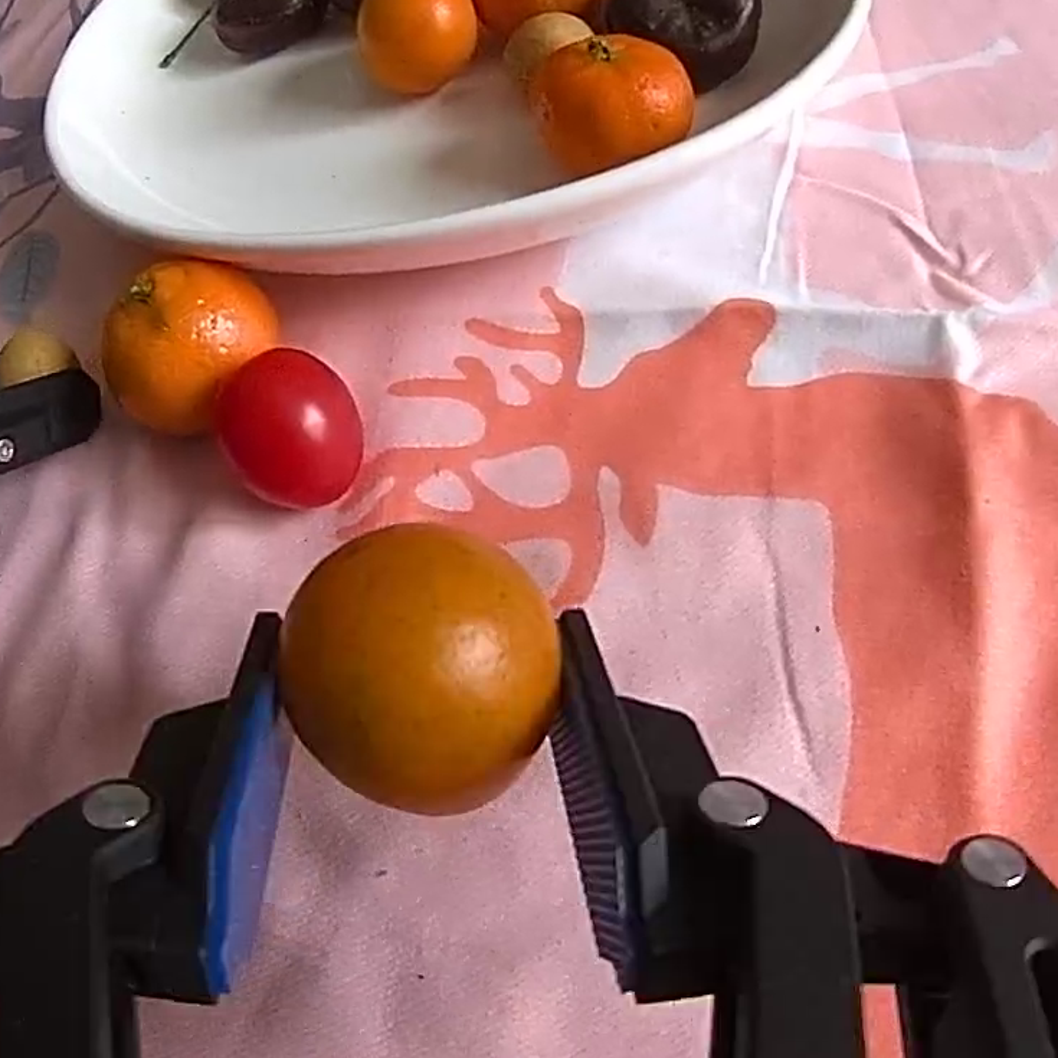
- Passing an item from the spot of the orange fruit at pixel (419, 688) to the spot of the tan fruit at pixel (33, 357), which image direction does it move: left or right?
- left
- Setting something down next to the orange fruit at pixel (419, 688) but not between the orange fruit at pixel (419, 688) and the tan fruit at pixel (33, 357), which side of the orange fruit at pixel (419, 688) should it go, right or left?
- right
